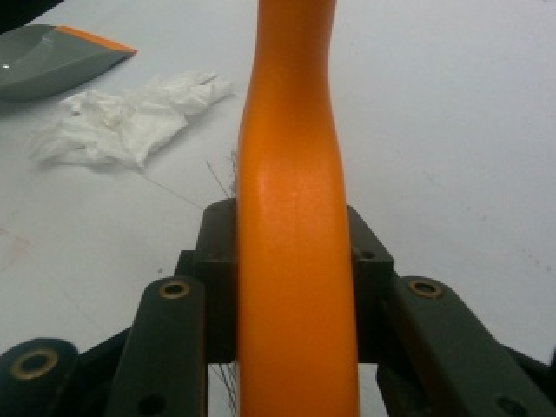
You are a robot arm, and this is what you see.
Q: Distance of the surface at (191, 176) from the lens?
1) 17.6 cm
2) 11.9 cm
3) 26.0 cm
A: 3
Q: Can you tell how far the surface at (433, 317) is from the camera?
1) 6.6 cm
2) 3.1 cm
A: 1
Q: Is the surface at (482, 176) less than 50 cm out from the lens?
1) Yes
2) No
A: 1
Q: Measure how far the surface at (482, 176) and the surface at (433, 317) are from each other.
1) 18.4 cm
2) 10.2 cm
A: 1
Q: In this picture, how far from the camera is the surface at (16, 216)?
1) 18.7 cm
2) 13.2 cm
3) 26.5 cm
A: 3
